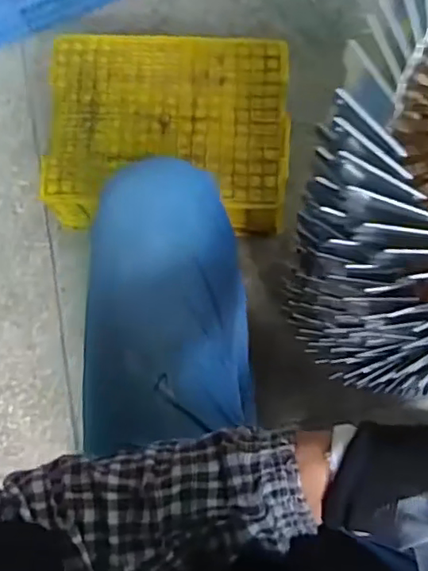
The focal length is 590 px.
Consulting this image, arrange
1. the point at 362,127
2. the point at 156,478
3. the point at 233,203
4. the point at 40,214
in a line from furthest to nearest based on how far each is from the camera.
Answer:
the point at 40,214, the point at 233,203, the point at 362,127, the point at 156,478

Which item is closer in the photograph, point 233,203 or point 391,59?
point 391,59

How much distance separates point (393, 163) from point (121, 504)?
301 mm

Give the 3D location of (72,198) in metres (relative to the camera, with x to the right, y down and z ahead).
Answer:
(-0.221, -0.132, 0.944)

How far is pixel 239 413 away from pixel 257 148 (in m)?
0.462

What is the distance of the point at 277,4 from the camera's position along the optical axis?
1.116 metres

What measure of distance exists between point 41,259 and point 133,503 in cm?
73.7

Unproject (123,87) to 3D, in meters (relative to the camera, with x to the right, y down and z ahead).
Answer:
(-0.142, -0.310, 0.959)

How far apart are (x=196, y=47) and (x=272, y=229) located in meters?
0.317

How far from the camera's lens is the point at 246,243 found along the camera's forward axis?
3.350 feet

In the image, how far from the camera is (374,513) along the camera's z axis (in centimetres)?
35.3

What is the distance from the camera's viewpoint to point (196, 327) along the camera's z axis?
22.78 inches

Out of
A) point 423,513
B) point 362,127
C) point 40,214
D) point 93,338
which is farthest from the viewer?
point 40,214

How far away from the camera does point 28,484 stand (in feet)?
1.257

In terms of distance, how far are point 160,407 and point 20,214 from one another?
24.55 inches

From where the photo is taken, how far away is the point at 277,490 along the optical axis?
36.2 cm

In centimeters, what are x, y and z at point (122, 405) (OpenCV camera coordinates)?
(-8.5, 11.4, 55.2)

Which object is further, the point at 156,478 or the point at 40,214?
the point at 40,214

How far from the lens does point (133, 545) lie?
36.2 centimetres

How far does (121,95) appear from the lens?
0.961m

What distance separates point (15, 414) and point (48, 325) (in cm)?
15.7

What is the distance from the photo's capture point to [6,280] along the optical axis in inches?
40.73

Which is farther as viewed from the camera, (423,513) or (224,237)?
(224,237)
